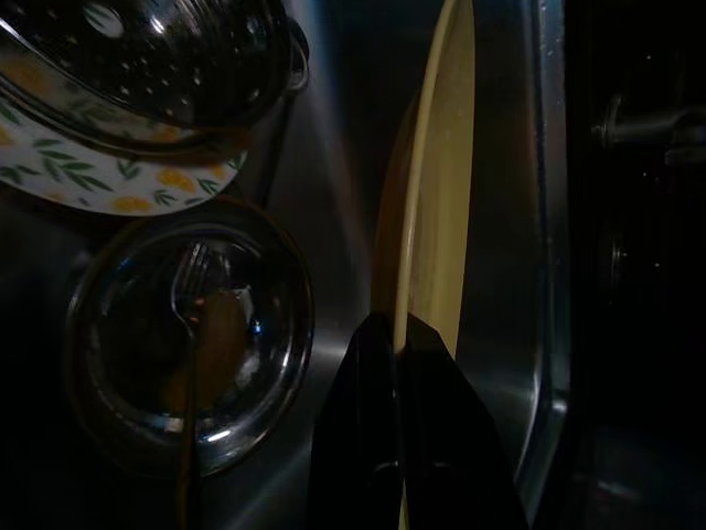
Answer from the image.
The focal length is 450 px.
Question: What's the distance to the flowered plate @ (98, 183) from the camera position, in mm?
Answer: 220 millimetres

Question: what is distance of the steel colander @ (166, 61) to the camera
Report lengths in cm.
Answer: 25.9 centimetres

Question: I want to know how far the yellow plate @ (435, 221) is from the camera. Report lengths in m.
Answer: 0.209 metres

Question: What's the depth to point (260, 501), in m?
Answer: 0.385 metres

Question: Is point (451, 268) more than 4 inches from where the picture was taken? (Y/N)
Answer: Y

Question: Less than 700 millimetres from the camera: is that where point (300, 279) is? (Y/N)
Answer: Y

